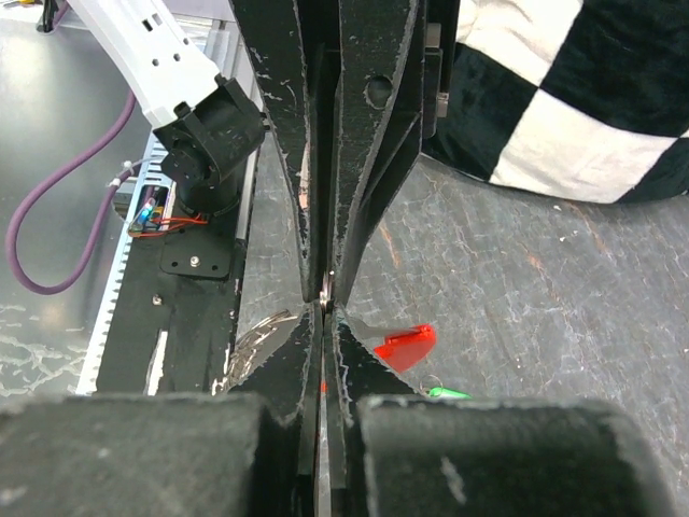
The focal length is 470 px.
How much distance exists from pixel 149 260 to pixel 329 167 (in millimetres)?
365

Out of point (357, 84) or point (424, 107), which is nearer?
point (357, 84)

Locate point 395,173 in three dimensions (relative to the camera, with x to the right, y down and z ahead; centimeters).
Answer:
(2.1, -3.5, 19.3)

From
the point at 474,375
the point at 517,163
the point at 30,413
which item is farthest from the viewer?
the point at 517,163

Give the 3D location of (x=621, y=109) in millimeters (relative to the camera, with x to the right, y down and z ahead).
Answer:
(278, -150, 473)

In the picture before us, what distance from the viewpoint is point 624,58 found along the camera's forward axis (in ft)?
1.45

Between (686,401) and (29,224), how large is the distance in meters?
0.71

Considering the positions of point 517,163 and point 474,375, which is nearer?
point 474,375

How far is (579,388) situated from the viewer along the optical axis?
48.5 centimetres

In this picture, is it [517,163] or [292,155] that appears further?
[517,163]

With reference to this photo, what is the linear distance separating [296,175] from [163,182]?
0.41m

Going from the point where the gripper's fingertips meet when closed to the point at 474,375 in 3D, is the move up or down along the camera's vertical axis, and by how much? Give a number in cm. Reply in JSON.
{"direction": "down", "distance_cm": 10.0}

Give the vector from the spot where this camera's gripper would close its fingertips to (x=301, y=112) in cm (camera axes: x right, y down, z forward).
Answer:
(-0.7, -6.3, -0.4)

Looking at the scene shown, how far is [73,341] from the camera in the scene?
1.368ft

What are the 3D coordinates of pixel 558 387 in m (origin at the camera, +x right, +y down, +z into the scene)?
(0.219, 0.132, 0.481)

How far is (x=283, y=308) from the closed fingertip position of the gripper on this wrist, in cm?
32.9

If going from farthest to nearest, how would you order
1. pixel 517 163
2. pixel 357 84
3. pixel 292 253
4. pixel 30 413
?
1. pixel 517 163
2. pixel 292 253
3. pixel 357 84
4. pixel 30 413

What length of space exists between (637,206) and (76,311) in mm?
681

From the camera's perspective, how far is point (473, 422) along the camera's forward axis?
0.03m

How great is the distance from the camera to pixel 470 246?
548 millimetres

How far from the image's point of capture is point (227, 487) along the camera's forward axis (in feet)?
0.10

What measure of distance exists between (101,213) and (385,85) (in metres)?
0.43

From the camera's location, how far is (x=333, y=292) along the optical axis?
6.55 inches

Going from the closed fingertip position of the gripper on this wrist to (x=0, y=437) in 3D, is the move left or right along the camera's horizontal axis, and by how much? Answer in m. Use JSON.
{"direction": "left", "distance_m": 0.017}

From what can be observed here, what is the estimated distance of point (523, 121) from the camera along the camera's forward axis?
516mm

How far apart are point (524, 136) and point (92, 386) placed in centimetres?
50.7

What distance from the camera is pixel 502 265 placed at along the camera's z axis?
1.778ft
